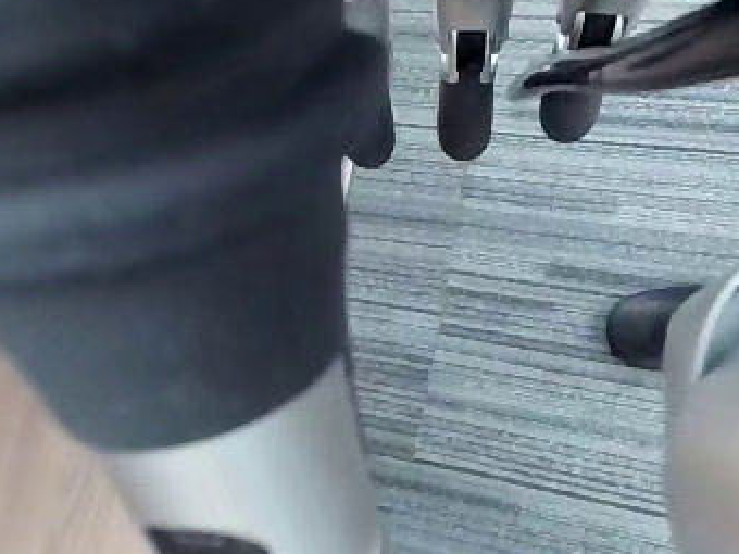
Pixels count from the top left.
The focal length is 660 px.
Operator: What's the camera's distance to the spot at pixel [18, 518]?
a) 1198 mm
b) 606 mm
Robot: b)
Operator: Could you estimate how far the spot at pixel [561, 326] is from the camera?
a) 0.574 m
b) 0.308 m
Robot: a)
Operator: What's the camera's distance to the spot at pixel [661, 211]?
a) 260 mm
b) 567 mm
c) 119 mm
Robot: b)
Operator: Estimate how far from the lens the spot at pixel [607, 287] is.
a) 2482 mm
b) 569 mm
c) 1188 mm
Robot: b)
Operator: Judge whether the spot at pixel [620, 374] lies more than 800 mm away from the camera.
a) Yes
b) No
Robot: b)
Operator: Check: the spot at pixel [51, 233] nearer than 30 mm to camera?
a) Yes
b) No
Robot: b)
